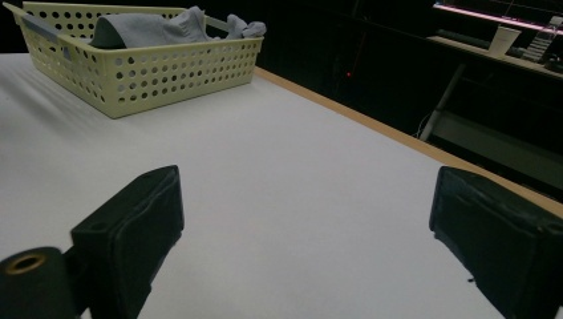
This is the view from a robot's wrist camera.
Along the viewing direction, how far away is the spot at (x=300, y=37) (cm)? 171.8
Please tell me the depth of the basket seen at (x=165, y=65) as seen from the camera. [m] 0.368
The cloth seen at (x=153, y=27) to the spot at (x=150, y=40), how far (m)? 0.019
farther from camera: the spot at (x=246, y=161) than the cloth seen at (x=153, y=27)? no
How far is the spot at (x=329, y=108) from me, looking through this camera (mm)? 563
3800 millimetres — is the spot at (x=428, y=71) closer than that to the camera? yes
